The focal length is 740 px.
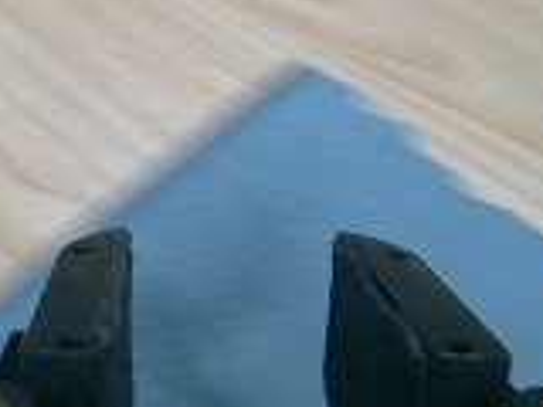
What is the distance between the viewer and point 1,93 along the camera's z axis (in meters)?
0.170

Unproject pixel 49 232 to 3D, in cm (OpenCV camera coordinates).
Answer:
(-4.6, 0.6, 14.8)

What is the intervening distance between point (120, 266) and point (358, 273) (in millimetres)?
29

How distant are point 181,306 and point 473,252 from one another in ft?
0.200

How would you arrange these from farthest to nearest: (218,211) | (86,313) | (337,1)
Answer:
(337,1) > (218,211) > (86,313)

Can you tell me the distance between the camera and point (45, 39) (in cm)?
18.2

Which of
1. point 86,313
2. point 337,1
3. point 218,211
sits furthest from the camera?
point 337,1

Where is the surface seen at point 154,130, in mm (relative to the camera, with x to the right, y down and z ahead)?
(-27, -16, 168)

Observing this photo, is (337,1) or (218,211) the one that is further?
(337,1)

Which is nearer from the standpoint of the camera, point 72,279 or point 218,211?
point 72,279

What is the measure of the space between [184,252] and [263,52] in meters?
0.062

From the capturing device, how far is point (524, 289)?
0.501 ft

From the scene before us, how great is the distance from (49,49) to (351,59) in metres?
0.074

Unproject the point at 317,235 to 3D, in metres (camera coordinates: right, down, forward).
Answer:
(0.009, 0.007, 0.155)

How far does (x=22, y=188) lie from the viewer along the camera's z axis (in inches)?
6.06

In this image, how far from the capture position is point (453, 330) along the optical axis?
75 millimetres

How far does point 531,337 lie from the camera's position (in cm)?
14.6

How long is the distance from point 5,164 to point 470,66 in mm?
114

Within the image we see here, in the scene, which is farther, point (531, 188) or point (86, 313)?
point (531, 188)

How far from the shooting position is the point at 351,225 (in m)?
0.158

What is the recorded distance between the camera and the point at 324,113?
17.6 centimetres

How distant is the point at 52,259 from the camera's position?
0.144 m
